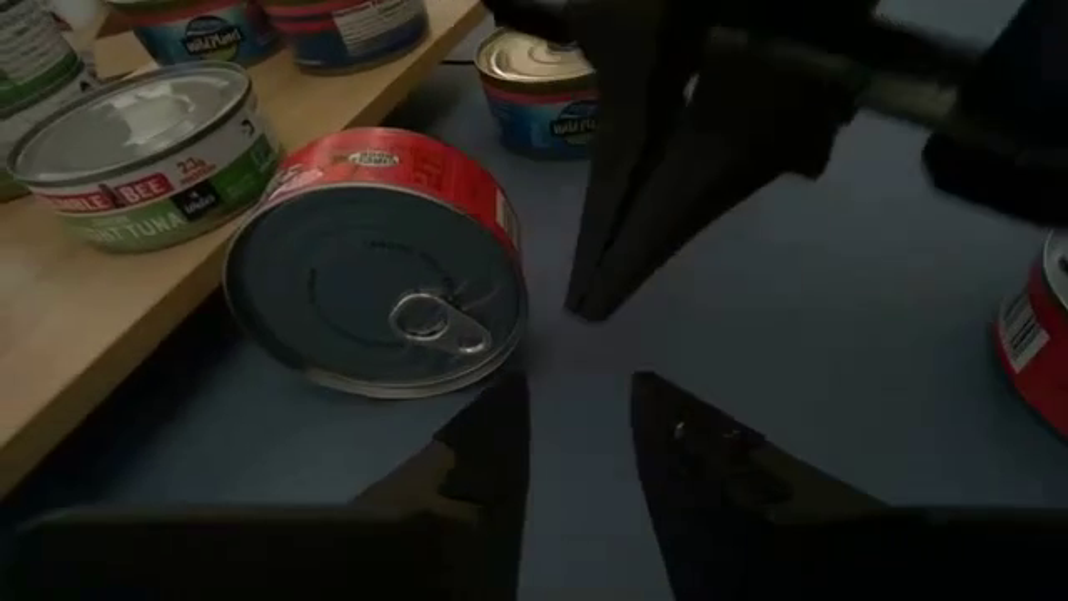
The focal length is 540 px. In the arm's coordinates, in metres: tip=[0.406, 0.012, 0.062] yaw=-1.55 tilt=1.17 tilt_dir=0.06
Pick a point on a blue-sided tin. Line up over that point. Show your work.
Blue-sided tin: at (346, 34)
Spot straight below the gripper: (598, 529)
Error right in the picture ≈ -0.103 m
Error up in the picture ≈ 0.218 m
Picture right, in the arm's axes = (cos(yaw), sin(yaw)) = (cos(-1.55), sin(-1.55)) = (0.021, -1.000)
Picture up, in the arm's axes = (-sin(yaw), cos(yaw)) = (1.000, 0.021)
Move = error right * picture right + error up * picture up = -0.103 * (0.021, -1.000) + 0.218 * (1.000, 0.021) = (0.216, 0.108) m
Goal = tip + move = (0.406, 0.012) + (0.216, 0.108) = (0.622, 0.120) m
Distance to move = sqrt(0.216^2 + 0.108^2) = 0.241 m
Already lined up (within 0.02 m)? 0.241 >= 0.02, so no
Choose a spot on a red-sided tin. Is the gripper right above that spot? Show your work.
Red-sided tin: at (376, 291)
Spot straight below the gripper: (598, 529)
Error right in the picture ≈ -0.059 m
Error up in the picture ≈ 0.052 m
Picture right, in the arm's axes = (cos(yaw), sin(yaw)) = (cos(-1.55), sin(-1.55)) = (0.021, -1.000)
Picture up, in the arm's axes = (-sin(yaw), cos(yaw)) = (1.000, 0.021)
Move = error right * picture right + error up * picture up = -0.059 * (0.021, -1.000) + 0.052 * (1.000, 0.021) = (0.051, 0.060) m
Goal = tip + move = (0.406, 0.012) + (0.051, 0.060) = (0.457, 0.072) m
Distance to move = sqrt(0.051^2 + 0.060^2) = 0.079 m
Lined up (within 0.02 m)? 0.079 >= 0.02, so no
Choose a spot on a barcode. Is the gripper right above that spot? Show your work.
Barcode: at (1025, 336)
Spot straight below the gripper: (598, 529)
Error right in the picture ≈ 0.124 m
Error up in the picture ≈ 0.037 m
Picture right, in the arm's axes = (cos(yaw), sin(yaw)) = (cos(-1.55), sin(-1.55)) = (0.021, -1.000)
Picture up, in the arm's axes = (-sin(yaw), cos(yaw)) = (1.000, 0.021)
Move = error right * picture right + error up * picture up = 0.124 * (0.021, -1.000) + 0.037 * (1.000, 0.021) = (0.040, -0.123) m
Goal = tip + move = (0.406, 0.012) + (0.040, -0.123) = (0.446, -0.111) m
Distance to move = sqrt(0.040^2 + (-0.123)^2) = 0.129 m
Lined up (within 0.02 m)? 0.129 >= 0.02, so no
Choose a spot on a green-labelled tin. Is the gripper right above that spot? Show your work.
Green-labelled tin: at (176, 166)
Spot straight below the gripper: (598, 529)
Error right in the picture ≈ -0.132 m
Error up in the picture ≈ 0.098 m
Picture right, in the arm's axes = (cos(yaw), sin(yaw)) = (cos(-1.55), sin(-1.55)) = (0.021, -1.000)
Picture up, in the arm's axes = (-sin(yaw), cos(yaw)) = (1.000, 0.021)
Move = error right * picture right + error up * picture up = -0.132 * (0.021, -1.000) + 0.098 * (1.000, 0.021) = (0.095, 0.134) m
Goal = tip + move = (0.406, 0.012) + (0.095, 0.134) = (0.501, 0.146) m
Distance to move = sqrt(0.095^2 + 0.134^2) = 0.164 m
Lined up (within 0.02 m)? 0.164 >= 0.02, so no
